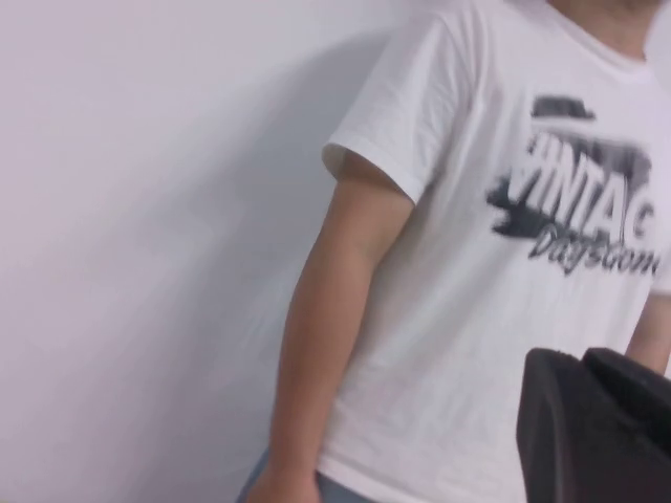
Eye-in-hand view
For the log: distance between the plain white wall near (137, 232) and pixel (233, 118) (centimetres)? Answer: Best guess: 18 cm.
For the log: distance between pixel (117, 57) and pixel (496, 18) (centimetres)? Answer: Best guess: 42 cm.
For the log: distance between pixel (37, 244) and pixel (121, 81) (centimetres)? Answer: Best guess: 21 cm.
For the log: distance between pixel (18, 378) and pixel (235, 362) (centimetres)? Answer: Best guess: 25 cm.
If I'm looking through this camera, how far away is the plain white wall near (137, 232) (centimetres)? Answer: Estimated at 76 cm.
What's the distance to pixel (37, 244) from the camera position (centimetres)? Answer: Looks like 73 cm.
